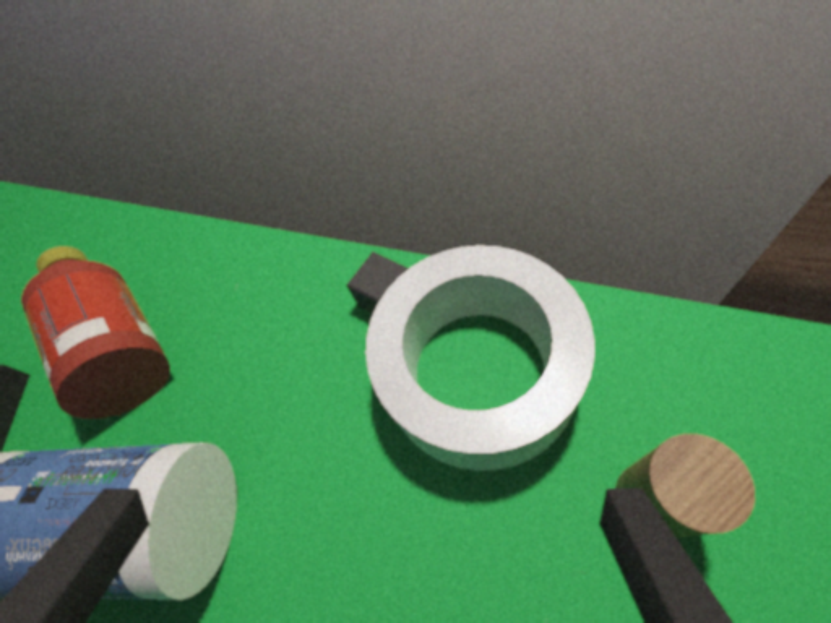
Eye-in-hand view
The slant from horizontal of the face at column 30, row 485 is 20°.
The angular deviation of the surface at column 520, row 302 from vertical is 0°.
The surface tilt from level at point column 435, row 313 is 90°.
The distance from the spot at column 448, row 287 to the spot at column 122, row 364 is 0.196m.
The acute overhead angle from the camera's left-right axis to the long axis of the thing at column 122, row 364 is 51°.
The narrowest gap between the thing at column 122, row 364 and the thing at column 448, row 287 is 0.136m.
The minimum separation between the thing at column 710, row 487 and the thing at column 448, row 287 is 0.034m.
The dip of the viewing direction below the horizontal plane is 60°.
